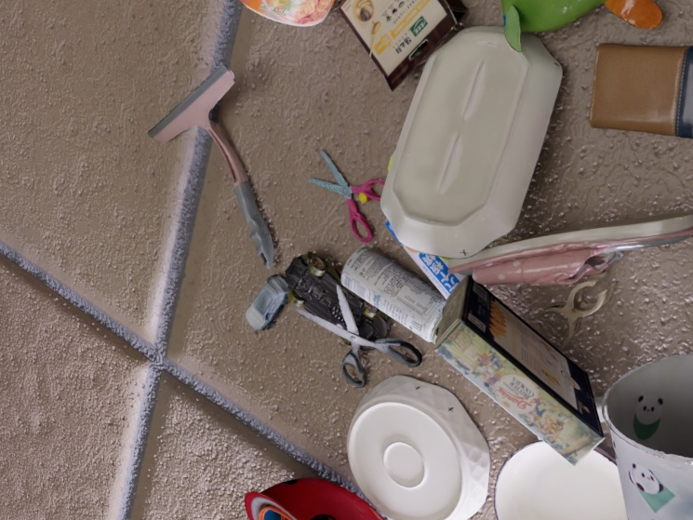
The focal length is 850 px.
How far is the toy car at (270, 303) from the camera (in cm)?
116.2
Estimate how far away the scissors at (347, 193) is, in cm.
107.1
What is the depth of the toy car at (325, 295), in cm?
109.4
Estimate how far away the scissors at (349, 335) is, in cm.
106.8
